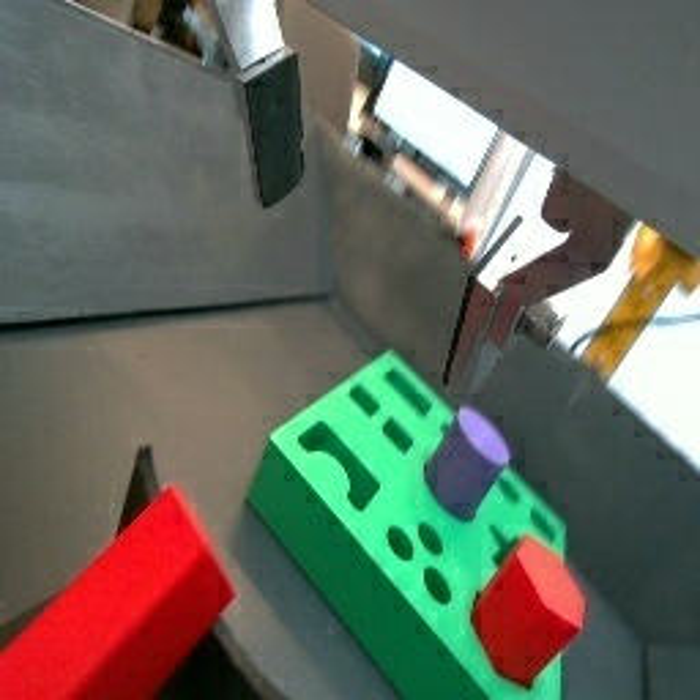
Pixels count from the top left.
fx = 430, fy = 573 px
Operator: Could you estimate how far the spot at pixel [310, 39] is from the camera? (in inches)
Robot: 64.6 in
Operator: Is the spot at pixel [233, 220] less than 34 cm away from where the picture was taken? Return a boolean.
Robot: False
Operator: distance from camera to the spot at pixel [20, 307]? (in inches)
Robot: 12.3 in
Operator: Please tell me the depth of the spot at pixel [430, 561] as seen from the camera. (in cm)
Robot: 30.0 cm
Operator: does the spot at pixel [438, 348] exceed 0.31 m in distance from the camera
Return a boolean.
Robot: True
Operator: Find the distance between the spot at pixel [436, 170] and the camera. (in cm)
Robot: 220.6 cm
